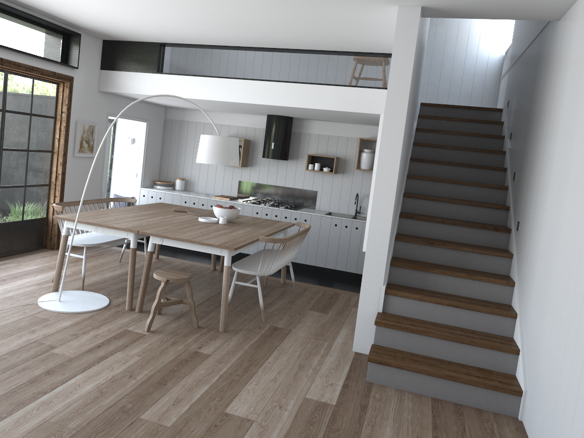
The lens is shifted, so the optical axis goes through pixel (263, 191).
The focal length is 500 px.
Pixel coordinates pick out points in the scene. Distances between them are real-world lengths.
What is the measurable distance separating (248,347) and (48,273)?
2.66m

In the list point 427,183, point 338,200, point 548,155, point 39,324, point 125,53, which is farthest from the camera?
point 338,200

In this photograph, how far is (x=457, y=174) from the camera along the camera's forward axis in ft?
18.0

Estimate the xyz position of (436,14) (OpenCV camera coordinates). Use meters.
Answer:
(1.41, -1.45, 4.13)

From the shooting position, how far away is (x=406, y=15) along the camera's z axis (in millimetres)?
3991

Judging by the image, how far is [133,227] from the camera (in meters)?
4.66

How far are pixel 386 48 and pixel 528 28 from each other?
1.48 metres

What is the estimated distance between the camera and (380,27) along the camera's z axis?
4.71 metres

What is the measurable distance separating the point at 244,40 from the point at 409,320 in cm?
368

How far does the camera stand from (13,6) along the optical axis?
5.42m

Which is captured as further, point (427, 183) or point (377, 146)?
point (427, 183)

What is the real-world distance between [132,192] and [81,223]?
144 inches

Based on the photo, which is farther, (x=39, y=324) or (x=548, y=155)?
(x=39, y=324)

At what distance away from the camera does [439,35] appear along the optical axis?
24.1ft

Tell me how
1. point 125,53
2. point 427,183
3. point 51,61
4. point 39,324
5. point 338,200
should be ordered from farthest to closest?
1. point 338,200
2. point 125,53
3. point 51,61
4. point 427,183
5. point 39,324

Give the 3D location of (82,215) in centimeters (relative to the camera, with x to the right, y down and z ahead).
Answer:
(-177, 24, 497)

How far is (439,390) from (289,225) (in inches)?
108

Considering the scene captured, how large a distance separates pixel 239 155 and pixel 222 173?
492mm

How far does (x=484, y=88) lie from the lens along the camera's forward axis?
7191 millimetres

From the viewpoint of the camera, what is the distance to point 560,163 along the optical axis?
3.29m

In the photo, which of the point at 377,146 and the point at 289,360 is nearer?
the point at 289,360

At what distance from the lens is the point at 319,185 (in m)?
7.99

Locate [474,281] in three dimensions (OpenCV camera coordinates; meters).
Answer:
(1.76, 0.74, 4.19)
